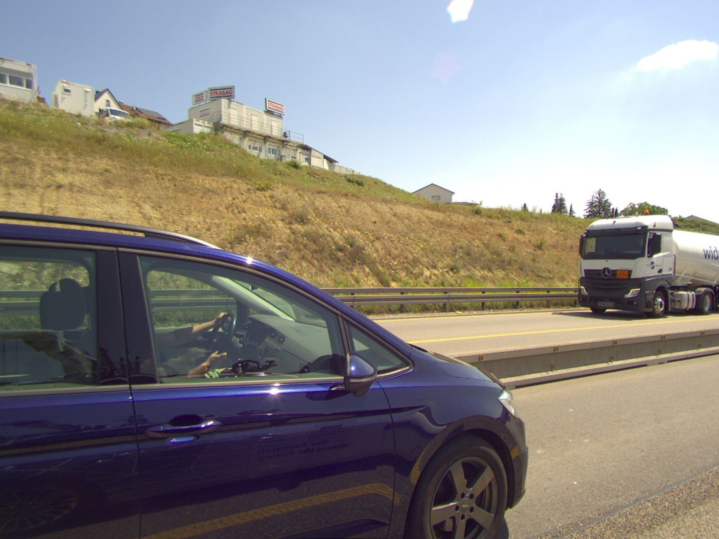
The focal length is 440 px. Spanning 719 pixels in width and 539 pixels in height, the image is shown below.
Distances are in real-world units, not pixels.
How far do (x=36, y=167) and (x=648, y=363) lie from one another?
2211cm

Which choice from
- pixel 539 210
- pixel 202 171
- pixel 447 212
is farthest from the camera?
pixel 539 210

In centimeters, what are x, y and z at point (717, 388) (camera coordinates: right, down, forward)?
(473, 151, 600)

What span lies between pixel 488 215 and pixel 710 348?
24.5 m

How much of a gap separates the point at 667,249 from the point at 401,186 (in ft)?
147

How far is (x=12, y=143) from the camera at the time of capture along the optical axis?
62.3 ft

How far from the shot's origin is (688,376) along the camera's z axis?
6.83 metres

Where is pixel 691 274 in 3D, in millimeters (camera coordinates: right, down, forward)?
(14302, 206, 19587)

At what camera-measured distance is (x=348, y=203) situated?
85.3 ft

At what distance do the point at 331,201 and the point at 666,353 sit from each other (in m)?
19.5

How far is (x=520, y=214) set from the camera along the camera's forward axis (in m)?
35.1

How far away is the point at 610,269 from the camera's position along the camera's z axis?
56.3 feet

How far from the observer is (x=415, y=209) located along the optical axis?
28.7 m

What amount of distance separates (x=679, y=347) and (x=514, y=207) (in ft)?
92.6

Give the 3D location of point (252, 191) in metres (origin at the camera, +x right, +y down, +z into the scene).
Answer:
(-5.67, -3.98, 23.19)

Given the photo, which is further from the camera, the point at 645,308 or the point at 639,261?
the point at 645,308

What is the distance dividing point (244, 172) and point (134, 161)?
5.67 m

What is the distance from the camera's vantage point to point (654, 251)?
16649mm

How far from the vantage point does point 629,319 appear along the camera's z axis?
46.7 feet

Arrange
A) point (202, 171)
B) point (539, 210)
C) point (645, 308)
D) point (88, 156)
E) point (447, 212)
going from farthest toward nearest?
point (539, 210), point (447, 212), point (202, 171), point (88, 156), point (645, 308)

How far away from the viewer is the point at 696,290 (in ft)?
61.5

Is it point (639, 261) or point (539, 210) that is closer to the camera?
point (639, 261)

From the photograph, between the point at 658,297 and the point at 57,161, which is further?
the point at 57,161
